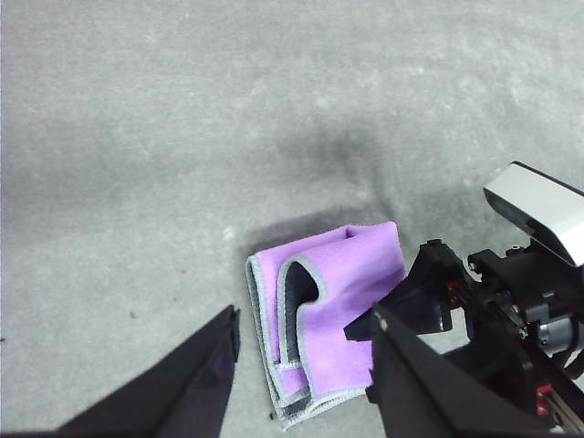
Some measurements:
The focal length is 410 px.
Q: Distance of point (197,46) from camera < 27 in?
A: yes
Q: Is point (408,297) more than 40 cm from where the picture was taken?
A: no
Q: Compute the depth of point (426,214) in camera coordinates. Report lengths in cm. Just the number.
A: 39.4
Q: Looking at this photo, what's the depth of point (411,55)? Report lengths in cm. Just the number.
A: 41.8
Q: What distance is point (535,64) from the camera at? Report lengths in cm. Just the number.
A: 49.6
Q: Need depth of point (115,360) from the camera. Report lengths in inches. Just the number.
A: 10.7
